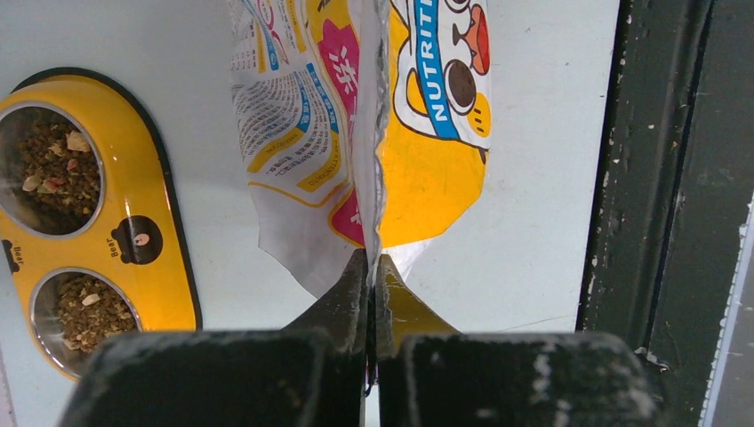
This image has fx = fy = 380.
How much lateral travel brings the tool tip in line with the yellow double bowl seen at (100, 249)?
28.4 cm left or so.

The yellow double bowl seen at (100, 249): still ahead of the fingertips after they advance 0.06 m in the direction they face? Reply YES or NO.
YES

